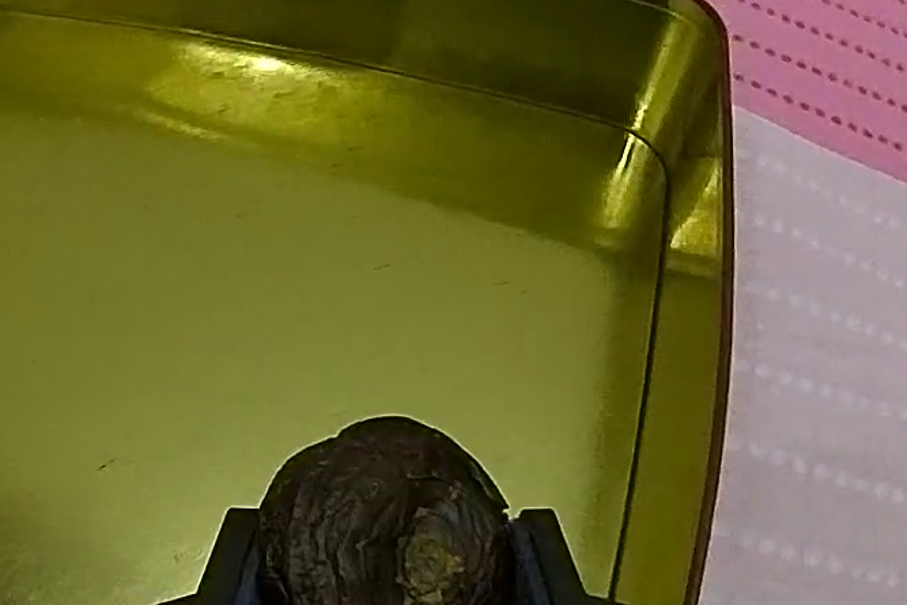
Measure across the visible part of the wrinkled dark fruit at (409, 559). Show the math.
True size ≈ 3.3 cm
Edge pixels: (260, 559), (513, 559)
Size in the image = 513 - 260 = 253 px
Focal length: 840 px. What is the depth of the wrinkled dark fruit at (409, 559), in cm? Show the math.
Distance from the camera = focal length · true size / size in the image = 840 · 3.3 / 253 = 11.0 cm
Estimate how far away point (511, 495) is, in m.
0.159
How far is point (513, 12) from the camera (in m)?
0.179
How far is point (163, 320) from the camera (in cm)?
17.4
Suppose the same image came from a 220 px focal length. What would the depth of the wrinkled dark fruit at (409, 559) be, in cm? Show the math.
Distance from the camera = focal length · true size / size in the image = 220 · 3.3 / 253 = 2.9 cm
